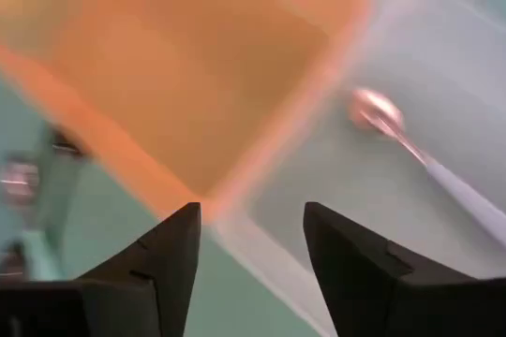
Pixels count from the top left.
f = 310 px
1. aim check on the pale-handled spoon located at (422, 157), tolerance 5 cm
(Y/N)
N
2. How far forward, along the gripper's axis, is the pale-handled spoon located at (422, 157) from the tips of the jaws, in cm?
~11.1 cm
